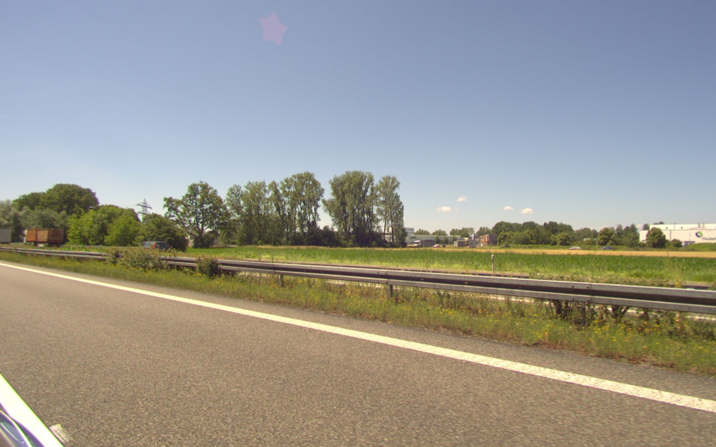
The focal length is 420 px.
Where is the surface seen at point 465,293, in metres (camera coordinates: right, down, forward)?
(2.04, 1.29, 8.03)

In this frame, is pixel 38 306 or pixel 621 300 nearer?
pixel 621 300

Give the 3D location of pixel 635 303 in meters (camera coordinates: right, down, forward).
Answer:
(4.00, 1.12, 6.05)

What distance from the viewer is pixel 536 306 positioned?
7123 mm

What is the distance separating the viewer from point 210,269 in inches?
549

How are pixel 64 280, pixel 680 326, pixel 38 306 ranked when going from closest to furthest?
pixel 680 326 < pixel 38 306 < pixel 64 280

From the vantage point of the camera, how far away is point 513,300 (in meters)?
7.61

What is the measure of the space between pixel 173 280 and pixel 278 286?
4.81 meters

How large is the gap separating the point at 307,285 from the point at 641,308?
756 centimetres

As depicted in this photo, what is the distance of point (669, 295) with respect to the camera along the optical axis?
18.9ft

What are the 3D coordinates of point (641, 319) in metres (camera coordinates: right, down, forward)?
(4.31, 1.42, 6.36)

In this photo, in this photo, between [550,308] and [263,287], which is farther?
[263,287]

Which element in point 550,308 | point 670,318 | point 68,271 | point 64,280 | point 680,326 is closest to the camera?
point 680,326

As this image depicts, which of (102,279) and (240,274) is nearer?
(240,274)

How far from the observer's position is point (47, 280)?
15.5 metres

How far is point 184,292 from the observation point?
1137 centimetres

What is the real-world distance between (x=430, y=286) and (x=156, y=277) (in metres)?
10.3

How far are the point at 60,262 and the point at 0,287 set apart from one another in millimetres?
13145

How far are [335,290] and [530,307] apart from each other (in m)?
4.67

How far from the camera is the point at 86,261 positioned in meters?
23.2

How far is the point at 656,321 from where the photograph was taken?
20.6 ft

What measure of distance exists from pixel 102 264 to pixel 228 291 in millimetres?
13376

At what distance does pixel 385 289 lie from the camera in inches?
408
